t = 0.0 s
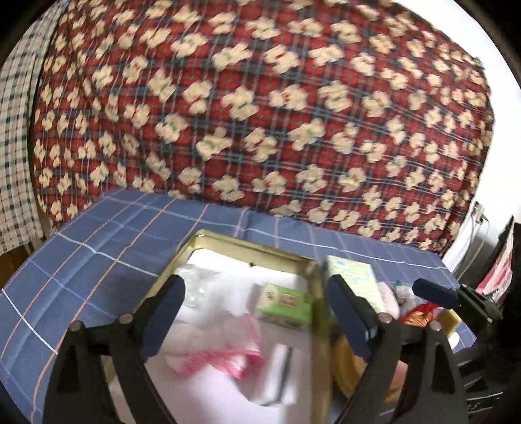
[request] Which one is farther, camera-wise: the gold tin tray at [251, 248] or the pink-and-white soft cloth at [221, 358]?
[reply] That would be the gold tin tray.
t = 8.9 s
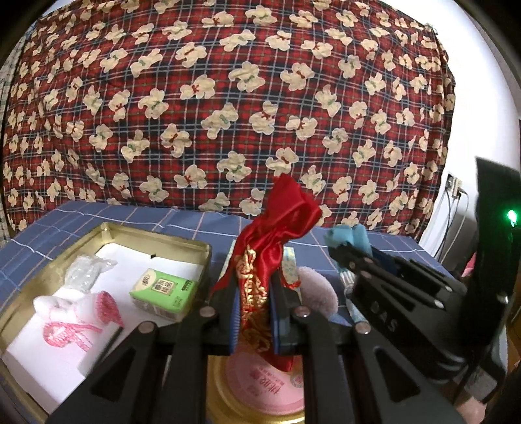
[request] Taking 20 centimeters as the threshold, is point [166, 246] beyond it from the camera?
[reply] Yep.
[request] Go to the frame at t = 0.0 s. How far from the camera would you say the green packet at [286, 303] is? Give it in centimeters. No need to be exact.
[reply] The camera is 23 centimeters from the green packet at [286, 303].
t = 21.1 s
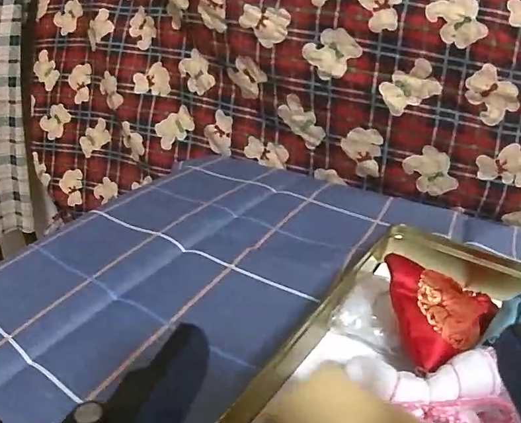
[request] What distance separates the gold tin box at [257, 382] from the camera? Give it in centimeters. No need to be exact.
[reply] Approximately 18 centimeters.
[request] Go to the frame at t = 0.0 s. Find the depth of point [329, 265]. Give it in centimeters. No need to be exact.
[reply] I'd estimate 29 centimeters.
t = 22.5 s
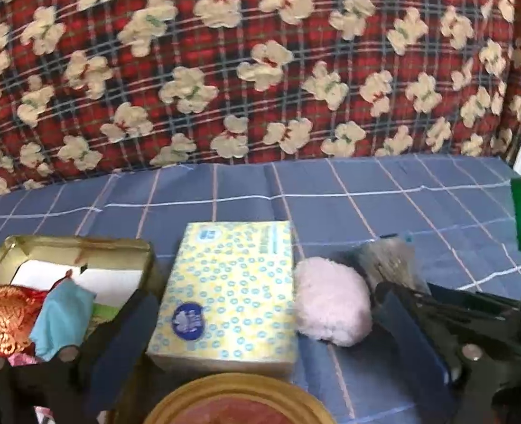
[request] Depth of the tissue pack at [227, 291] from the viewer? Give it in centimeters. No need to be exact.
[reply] Somewhere near 19 centimeters.
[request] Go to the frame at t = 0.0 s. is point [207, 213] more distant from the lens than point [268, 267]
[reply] Yep.
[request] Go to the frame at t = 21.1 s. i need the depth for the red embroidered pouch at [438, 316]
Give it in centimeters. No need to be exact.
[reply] It's 22 centimeters away.
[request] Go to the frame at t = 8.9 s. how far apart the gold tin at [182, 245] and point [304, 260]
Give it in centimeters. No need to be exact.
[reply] Looks like 22 centimeters.
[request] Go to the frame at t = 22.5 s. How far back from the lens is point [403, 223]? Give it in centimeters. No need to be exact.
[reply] 33 centimeters.
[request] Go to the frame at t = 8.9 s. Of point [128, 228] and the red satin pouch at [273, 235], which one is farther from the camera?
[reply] Point [128, 228] is the more distant one.
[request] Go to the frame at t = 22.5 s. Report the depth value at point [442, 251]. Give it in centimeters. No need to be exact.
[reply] It's 28 centimeters away.
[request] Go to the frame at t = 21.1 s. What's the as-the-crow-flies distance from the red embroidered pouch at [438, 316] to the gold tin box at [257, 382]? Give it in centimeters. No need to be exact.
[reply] roughly 12 centimeters
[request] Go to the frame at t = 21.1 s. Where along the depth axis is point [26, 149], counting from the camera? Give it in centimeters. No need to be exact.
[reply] Around 77 centimeters.
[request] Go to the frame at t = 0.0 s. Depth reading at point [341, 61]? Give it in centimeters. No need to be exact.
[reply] It's roughly 30 centimeters from the lens.
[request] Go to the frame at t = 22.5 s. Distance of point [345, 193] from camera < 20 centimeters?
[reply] Nope.
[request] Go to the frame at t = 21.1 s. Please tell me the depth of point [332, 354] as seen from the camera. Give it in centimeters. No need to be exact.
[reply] It's about 25 centimeters away.
